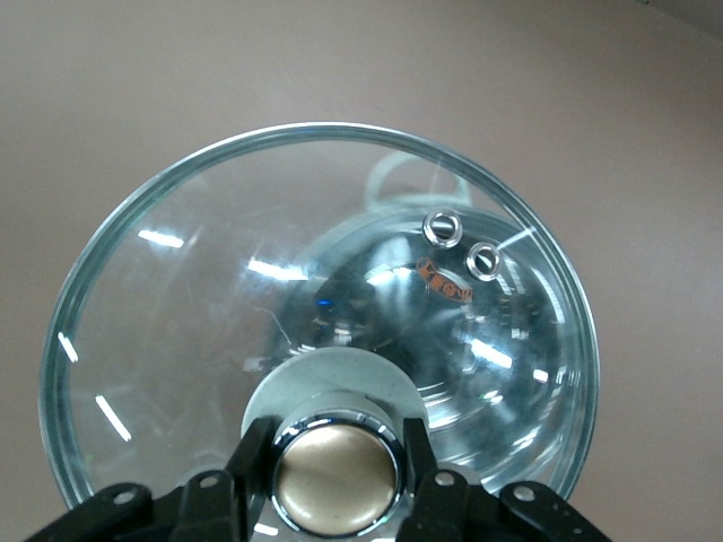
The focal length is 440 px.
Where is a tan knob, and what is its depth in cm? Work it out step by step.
Pixel: (334, 488)
Opposite edges: (276, 480), (395, 480)
Apparent size = 395 - 276 = 119 px
Physical size ≈ 3.9 cm
Distance = focal length * physical size / apparent size = 440 * 3.9 / 119 = 14.4 cm
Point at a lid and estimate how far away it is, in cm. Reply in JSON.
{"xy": [287, 242], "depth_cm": 23.3}
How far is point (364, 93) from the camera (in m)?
0.411
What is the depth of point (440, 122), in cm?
41.8
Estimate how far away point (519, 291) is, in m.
0.223
